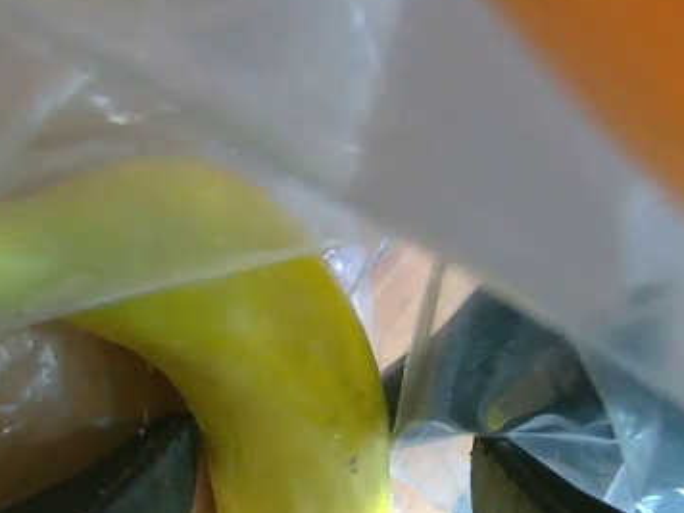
left or right of the gripper, the banana at pixel (x=266, y=350)? -> left
